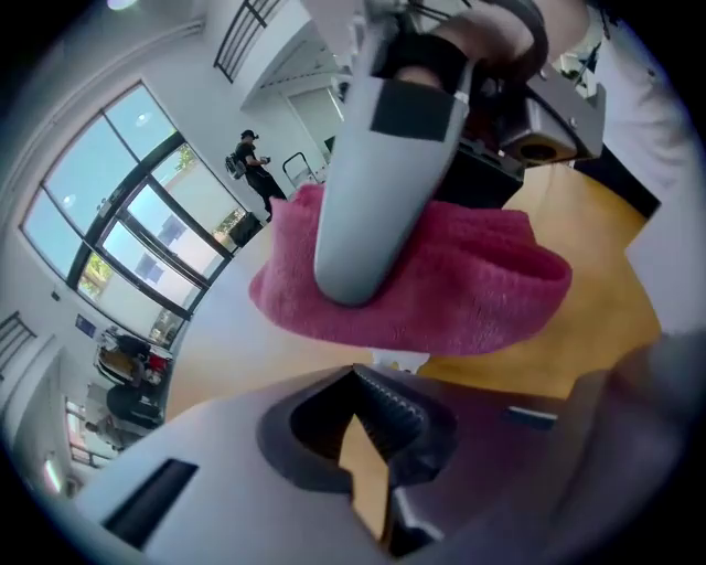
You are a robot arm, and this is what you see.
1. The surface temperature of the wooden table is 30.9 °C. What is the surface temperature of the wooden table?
30.9 °C
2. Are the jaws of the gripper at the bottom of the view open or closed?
The gripper's jaws look slightly open, with a gap between them.
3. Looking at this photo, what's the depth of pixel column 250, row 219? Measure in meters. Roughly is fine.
About 2.8 metres from the camera.
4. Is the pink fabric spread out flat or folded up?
The pink fabric is folded up.
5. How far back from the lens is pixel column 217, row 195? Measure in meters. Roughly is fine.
It's 2.5 metres away.
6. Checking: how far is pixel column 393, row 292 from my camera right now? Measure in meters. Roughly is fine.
Around 0.1 metres.
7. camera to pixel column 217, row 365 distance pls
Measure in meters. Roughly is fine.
Pixel column 217, row 365 sits about 0.2 metres away.
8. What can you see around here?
Pink cloth, gripper devices, a wooden table, people, glass doors and windows, railings.
